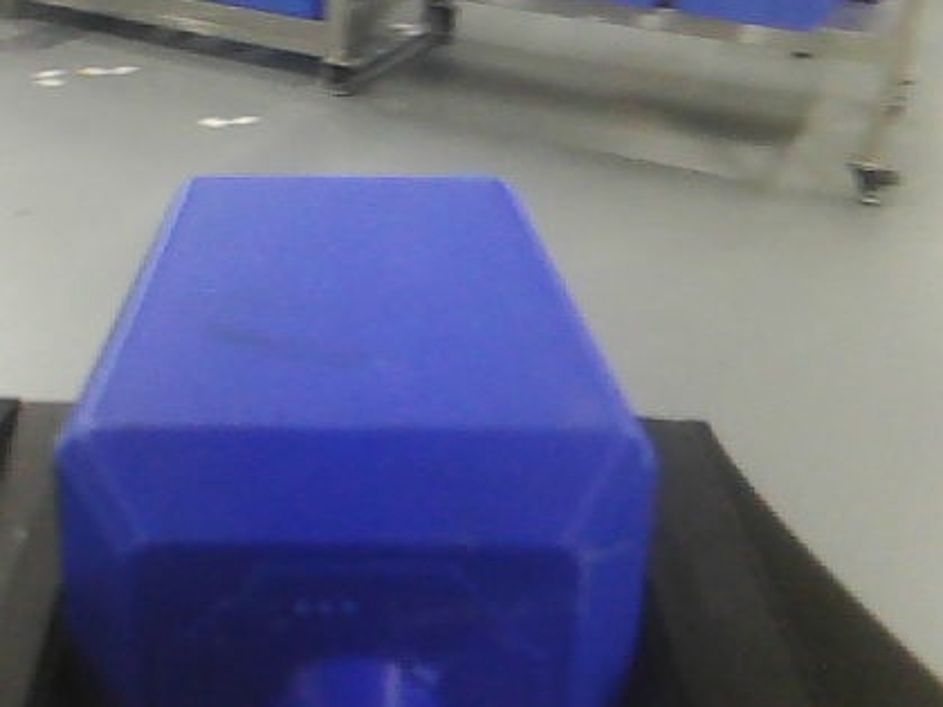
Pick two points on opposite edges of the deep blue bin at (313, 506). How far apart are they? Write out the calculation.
True span: about 4.5 cm
Opposite edges: (59, 506), (649, 506)
Apparent span = 649 - 59 = 590 px
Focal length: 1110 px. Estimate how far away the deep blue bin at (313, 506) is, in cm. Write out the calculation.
Depth = focal length * true span / apparent span = 1110 * 4.5 / 590 = 8.5 cm
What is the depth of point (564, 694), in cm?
8.3
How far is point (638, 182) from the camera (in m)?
2.312
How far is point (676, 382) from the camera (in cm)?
192.5
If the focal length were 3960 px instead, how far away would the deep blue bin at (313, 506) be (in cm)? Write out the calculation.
Depth = focal length * true span / apparent span = 3960 * 4.5 / 590 = 30.2 cm
